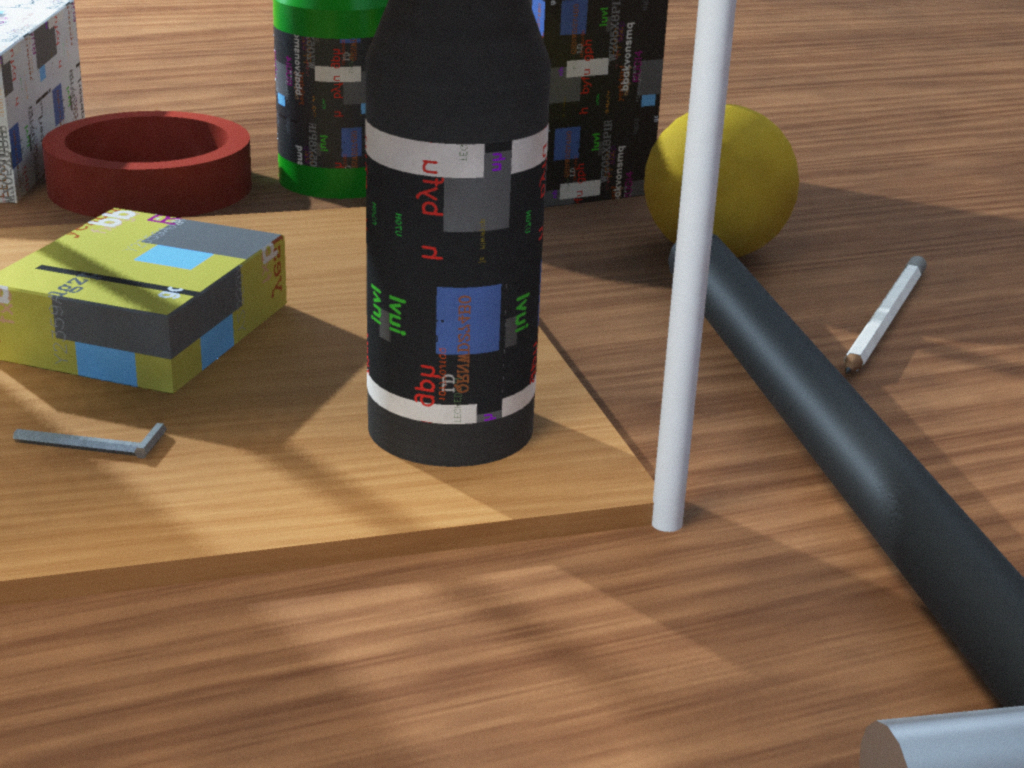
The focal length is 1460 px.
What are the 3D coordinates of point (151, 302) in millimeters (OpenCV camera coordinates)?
(-120, -27, 486)

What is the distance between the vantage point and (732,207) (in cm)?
60.6

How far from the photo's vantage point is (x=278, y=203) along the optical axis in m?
0.69

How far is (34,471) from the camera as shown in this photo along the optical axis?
17.33 inches

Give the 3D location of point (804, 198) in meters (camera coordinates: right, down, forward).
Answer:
(0.145, -0.092, 0.725)

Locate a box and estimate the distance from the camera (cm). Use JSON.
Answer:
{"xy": [140, 298], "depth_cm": 48.8}

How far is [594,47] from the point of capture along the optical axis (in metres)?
0.67

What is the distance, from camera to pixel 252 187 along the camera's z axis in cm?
70.9

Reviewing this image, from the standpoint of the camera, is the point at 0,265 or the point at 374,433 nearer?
the point at 374,433

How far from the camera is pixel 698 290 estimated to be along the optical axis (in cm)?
40.4

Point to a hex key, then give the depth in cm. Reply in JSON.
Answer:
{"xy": [92, 441], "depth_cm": 45.1}

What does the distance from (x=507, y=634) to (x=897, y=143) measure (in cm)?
52.2

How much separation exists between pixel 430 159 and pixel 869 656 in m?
0.18

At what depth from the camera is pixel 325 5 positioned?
2.164 feet

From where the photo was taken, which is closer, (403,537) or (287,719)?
(287,719)

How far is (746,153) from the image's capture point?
1.980ft

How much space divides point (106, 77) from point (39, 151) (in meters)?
0.19

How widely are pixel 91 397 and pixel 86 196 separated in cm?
20.3

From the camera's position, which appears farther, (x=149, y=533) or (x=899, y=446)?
(x=899, y=446)
